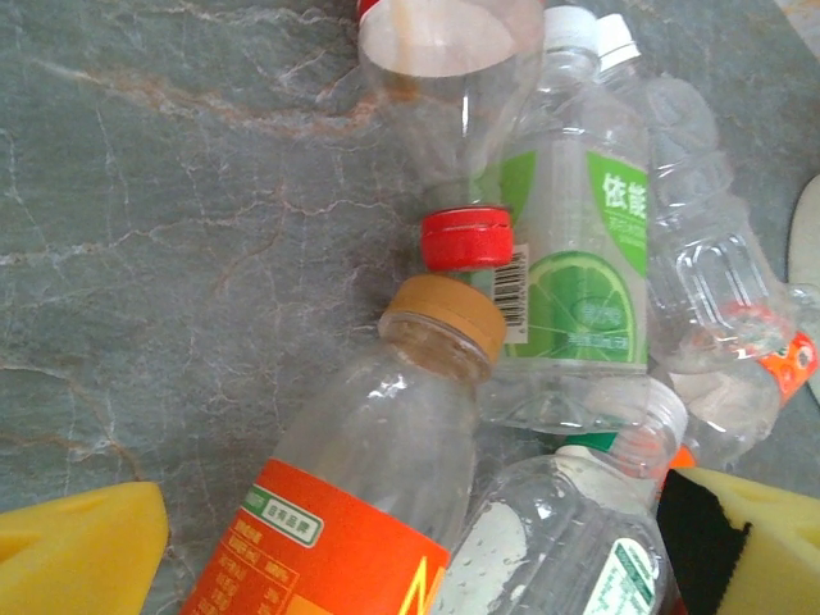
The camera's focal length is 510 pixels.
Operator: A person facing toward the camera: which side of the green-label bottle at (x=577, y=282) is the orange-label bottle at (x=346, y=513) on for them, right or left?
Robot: right
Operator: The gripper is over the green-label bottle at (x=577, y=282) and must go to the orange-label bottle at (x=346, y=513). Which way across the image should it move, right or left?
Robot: left
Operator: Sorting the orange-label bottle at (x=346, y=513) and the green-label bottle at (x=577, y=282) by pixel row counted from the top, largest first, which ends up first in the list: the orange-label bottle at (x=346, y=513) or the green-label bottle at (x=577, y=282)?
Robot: the orange-label bottle
